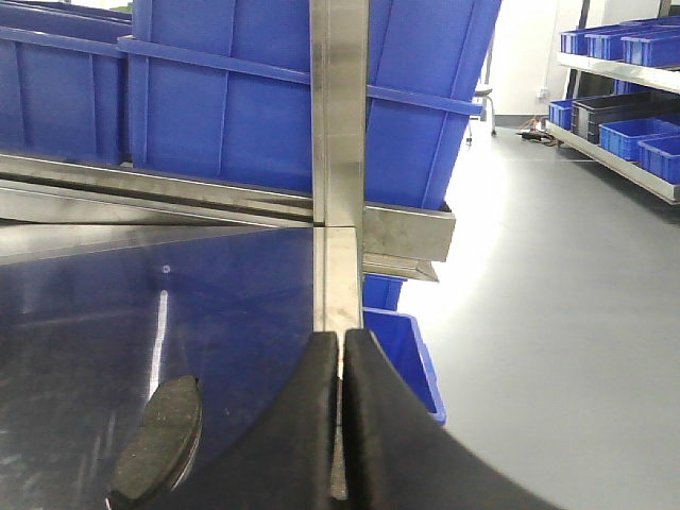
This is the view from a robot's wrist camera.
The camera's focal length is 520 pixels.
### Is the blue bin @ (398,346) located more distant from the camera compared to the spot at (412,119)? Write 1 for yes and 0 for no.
1

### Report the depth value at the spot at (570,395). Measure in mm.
1538 millimetres

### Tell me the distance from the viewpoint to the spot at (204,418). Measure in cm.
34.2 centimetres

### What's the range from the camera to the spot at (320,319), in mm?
454 millimetres

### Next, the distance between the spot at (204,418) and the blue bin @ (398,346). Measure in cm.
98.6 centimetres

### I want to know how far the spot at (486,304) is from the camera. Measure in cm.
200.0 centimetres

